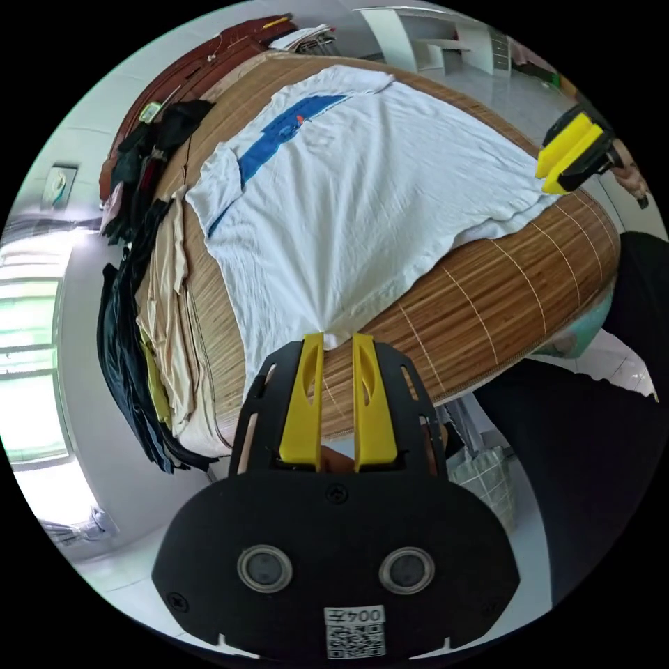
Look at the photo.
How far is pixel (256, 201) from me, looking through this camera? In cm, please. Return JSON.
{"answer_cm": 36}

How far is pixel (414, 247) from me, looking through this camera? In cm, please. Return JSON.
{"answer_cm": 23}

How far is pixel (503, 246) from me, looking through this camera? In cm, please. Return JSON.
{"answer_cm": 18}

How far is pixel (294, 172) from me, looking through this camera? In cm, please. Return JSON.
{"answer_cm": 32}

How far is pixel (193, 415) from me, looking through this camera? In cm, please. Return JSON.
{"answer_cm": 46}

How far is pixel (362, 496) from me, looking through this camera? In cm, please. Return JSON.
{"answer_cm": 4}

